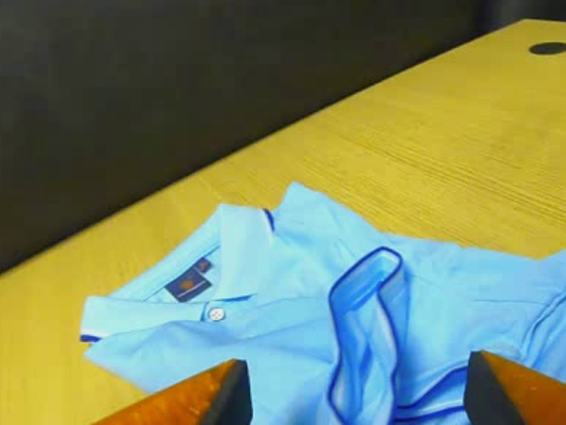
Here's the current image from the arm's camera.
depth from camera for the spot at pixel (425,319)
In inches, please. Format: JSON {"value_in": 8.9}
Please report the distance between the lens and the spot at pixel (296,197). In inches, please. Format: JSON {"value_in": 13.6}
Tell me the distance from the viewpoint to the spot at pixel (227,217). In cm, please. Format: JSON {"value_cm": 36.3}
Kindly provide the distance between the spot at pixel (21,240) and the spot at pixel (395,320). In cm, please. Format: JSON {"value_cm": 39.7}
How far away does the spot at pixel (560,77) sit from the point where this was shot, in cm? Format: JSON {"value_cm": 38.8}
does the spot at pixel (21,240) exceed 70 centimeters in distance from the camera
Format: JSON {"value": false}
